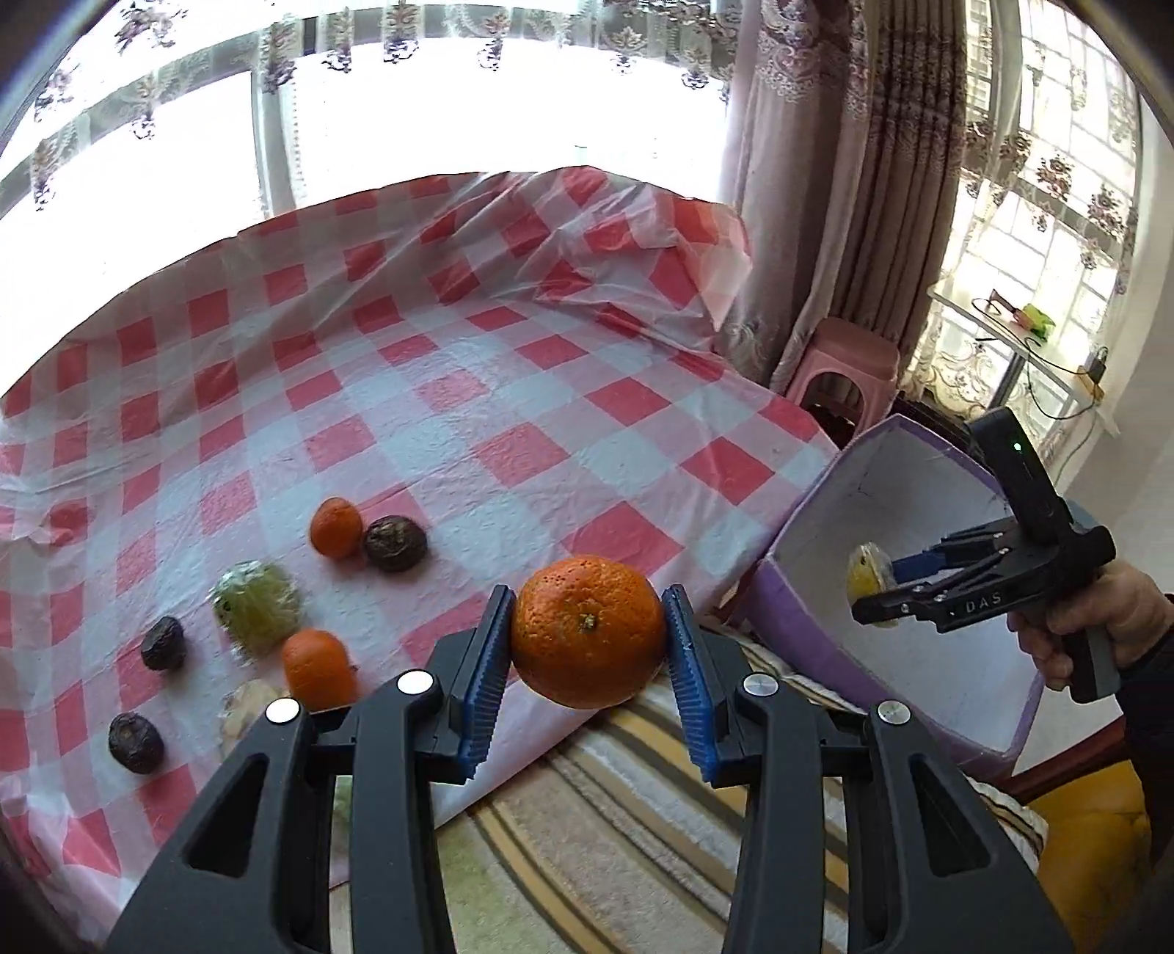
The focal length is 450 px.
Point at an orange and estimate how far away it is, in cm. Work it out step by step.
Pixel: (588, 617)
Edge pixels: (511, 629), (665, 635)
Span in pixels = √((665 − 511)² + (635 − 629)²) = 154 px
Actual span ≈ 3.7 cm
Depth = focal length × actual span / span in pixels = 450 × 3.7 / 154 = 10.8 cm
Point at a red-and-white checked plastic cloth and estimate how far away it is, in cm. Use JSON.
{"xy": [486, 359], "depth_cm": 43.2}
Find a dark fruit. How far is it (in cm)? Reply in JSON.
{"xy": [393, 541], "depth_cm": 24.7}
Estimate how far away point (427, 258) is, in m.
0.518
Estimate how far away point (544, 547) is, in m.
0.275
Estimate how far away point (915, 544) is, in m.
0.423
